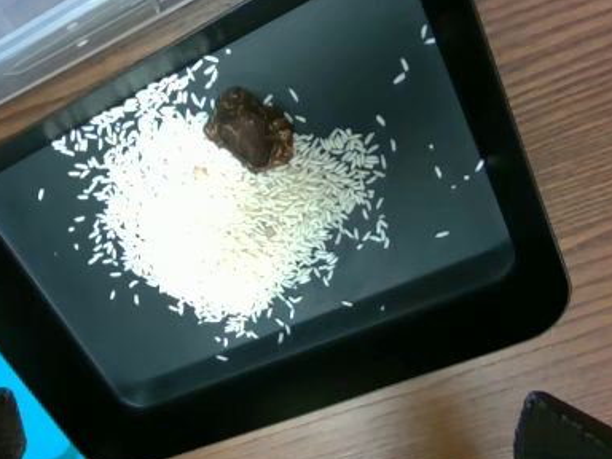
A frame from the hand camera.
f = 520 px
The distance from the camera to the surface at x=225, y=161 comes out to 25 cm.
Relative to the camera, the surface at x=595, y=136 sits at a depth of 25 cm.
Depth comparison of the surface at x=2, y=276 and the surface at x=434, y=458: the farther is the surface at x=434, y=458.
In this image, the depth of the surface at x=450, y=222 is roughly 27 cm.
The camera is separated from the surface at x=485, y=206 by 26 cm.
